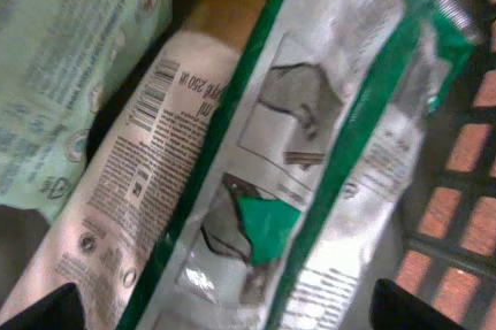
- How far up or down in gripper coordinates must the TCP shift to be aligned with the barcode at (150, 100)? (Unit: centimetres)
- For the arm to point straight at the barcode at (150, 100), its up/down shift in the end effector's frame is 3.6 centimetres up.
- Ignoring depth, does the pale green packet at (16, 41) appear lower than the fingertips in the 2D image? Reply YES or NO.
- NO.
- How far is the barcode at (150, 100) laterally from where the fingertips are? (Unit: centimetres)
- From here, 2.7 centimetres to the left.
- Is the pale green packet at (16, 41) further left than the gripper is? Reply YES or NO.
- YES
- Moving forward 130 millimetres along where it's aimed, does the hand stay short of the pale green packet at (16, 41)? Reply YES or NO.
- NO
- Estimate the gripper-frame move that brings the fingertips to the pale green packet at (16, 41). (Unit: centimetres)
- Move 6.7 centimetres to the left, 5.7 centimetres up and 5.4 centimetres forward.
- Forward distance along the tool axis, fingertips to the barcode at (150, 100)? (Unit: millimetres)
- Roughly 60 millimetres.
